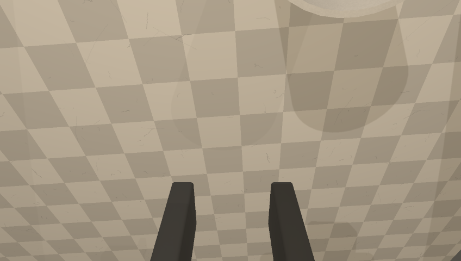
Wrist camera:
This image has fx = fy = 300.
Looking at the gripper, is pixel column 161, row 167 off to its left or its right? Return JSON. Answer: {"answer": "left"}
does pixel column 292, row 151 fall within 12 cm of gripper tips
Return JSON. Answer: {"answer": false}
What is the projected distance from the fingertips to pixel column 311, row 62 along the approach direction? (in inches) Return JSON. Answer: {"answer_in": 6.9}
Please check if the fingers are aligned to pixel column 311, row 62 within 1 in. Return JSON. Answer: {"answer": false}
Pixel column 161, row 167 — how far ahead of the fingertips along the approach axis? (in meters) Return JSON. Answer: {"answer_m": 0.201}
